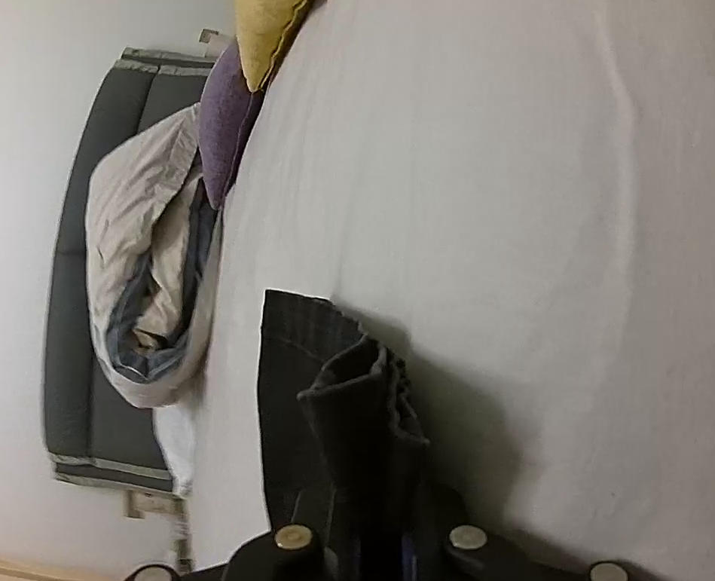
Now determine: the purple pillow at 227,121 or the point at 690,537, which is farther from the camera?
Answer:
The purple pillow at 227,121
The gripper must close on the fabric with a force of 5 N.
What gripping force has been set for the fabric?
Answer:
The gripping force is set to 5 N.
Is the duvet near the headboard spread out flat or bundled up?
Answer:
Bundled up
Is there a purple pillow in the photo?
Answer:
Yes, there is.
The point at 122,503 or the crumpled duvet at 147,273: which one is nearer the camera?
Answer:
The crumpled duvet at 147,273
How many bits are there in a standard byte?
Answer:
Eight bits
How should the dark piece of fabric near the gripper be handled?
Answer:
Grip it firmly by a thick fold and lift it slowly so it doesn't drag or snag.
